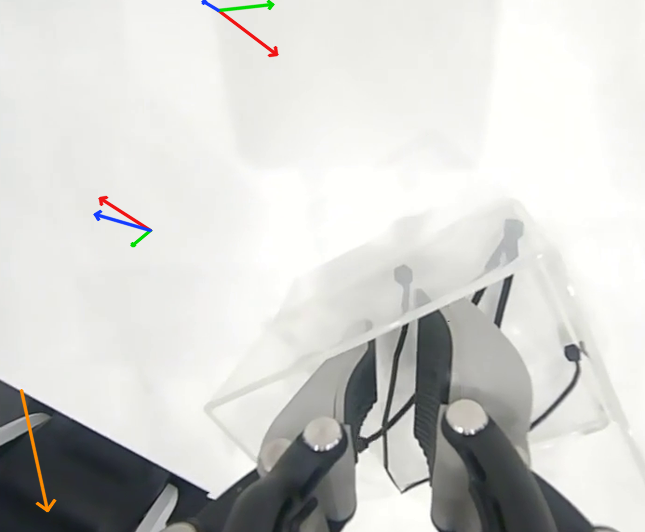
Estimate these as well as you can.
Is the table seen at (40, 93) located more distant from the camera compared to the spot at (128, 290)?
nope

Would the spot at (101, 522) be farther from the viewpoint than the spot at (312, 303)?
yep

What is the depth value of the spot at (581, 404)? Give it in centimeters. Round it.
13 cm

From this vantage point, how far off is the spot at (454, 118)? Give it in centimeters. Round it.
11 cm

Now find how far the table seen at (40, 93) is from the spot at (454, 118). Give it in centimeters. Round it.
12 cm

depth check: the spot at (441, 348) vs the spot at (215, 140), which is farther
the spot at (215, 140)

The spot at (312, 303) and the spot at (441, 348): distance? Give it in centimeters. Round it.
6 cm

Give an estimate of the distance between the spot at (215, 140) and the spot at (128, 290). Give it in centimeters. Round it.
7 cm

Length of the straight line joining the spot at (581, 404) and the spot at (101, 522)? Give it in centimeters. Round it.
63 cm

